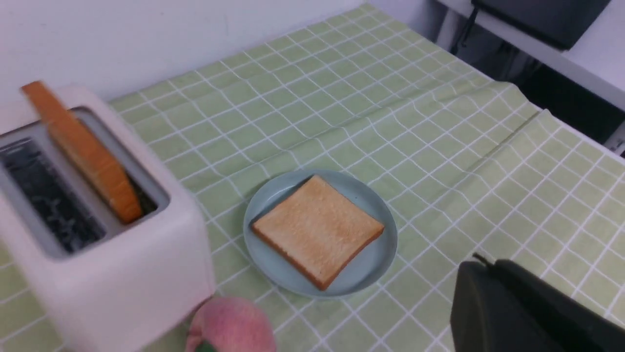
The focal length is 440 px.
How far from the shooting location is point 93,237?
325mm

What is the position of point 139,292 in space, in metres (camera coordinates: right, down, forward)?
(-0.140, 0.088, 0.352)

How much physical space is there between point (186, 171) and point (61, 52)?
21.7 centimetres

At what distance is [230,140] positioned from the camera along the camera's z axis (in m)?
0.637

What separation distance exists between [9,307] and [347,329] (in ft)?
1.117

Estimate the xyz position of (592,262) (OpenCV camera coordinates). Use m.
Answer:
(0.359, 0.105, 0.574)

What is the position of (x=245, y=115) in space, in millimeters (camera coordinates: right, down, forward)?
(-108, -101, 677)

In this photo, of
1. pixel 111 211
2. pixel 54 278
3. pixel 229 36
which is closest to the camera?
pixel 54 278

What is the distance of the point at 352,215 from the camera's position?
0.537 metres

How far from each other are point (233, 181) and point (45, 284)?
0.303 meters

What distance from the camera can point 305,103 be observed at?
0.718 m

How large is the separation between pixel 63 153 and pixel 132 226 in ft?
0.350

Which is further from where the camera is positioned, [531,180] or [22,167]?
[531,180]

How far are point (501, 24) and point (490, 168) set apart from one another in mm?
538

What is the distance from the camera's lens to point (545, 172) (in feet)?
2.228

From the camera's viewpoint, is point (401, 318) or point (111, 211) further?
point (401, 318)

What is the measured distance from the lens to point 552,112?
106.9 cm

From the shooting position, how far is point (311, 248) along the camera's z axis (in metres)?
0.506

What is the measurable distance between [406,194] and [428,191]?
0.035 metres

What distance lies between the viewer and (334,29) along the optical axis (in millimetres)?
891

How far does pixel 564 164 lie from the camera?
696 millimetres

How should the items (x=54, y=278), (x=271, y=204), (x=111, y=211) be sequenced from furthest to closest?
(x=271, y=204) → (x=111, y=211) → (x=54, y=278)

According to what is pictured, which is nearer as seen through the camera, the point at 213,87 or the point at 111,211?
the point at 111,211
